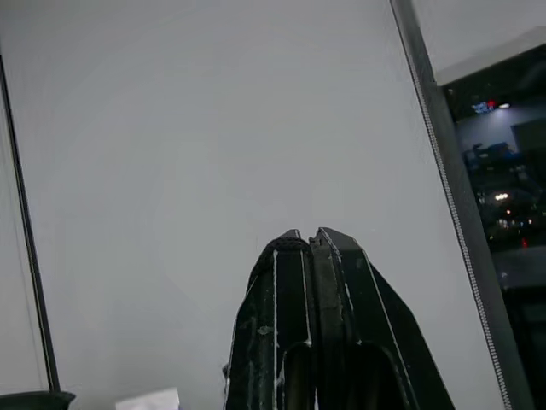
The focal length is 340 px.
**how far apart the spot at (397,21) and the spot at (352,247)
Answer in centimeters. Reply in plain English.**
My estimate is 71.9 cm.

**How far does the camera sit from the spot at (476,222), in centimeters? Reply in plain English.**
Looks like 59.7 cm.

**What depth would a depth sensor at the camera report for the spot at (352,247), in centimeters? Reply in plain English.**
It's roughly 7.9 cm from the lens.

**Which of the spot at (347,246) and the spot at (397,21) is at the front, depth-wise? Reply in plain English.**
That would be the spot at (347,246).

